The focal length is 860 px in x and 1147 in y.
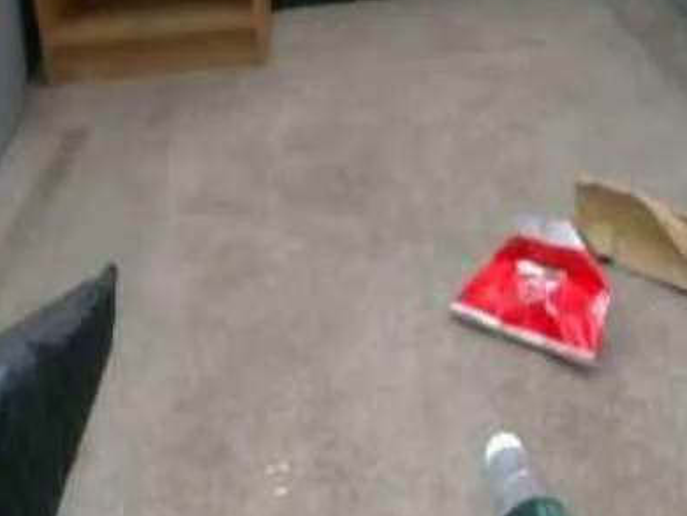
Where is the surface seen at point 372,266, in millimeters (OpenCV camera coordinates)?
(35, 8, 1003)

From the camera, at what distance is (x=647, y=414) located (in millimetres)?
754

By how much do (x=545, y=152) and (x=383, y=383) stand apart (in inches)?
19.81

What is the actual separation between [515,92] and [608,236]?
485mm

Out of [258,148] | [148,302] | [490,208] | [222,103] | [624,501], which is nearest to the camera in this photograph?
[624,501]

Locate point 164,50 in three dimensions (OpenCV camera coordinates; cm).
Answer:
(-32.4, -28.3, 160.3)

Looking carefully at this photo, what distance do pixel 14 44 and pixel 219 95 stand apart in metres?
0.343

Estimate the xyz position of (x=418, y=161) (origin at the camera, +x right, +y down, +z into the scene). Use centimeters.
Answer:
(10.8, -10.2, 122.6)

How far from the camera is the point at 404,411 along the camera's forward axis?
0.789 m

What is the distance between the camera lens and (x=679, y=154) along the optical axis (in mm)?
1170

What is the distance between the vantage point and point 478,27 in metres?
1.702

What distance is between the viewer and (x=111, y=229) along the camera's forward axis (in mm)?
1132

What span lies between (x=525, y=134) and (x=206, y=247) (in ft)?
1.621

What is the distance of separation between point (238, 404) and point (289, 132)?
58.3 centimetres

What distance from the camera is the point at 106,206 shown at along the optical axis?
1182 millimetres

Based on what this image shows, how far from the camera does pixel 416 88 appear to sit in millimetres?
1444

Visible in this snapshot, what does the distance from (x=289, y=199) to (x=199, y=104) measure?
0.388 m

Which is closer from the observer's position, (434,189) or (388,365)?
(388,365)

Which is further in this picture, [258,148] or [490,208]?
[258,148]

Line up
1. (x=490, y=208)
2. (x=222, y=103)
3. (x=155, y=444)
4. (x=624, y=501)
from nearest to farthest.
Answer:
(x=624, y=501)
(x=155, y=444)
(x=490, y=208)
(x=222, y=103)

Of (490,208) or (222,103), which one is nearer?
(490,208)

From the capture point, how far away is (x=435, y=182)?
116.0cm

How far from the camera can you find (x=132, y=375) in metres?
0.871
